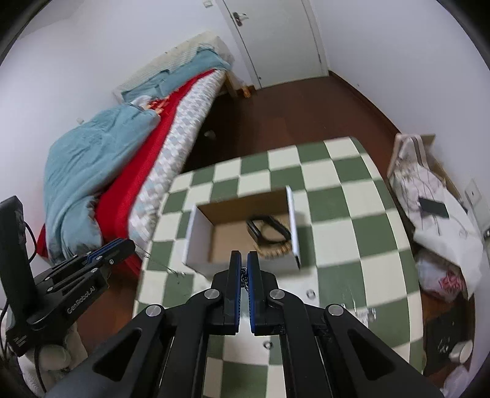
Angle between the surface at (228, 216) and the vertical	5°
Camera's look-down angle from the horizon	47°
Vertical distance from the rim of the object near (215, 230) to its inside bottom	2.8 inches
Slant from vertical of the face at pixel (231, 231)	88°
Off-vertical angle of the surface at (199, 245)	1°
